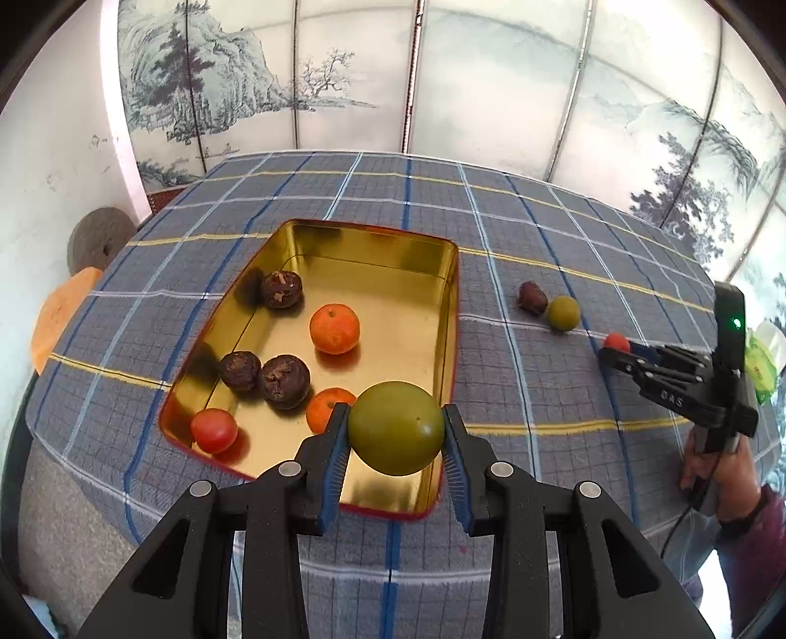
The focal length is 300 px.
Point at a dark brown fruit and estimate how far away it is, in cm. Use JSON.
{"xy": [285, 373], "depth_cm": 19.8}
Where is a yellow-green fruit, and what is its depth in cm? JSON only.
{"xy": [397, 422], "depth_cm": 9.7}
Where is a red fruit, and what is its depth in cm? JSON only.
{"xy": [214, 426], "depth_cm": 16.5}
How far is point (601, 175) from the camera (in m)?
0.747
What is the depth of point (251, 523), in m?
0.052
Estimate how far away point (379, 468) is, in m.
0.104
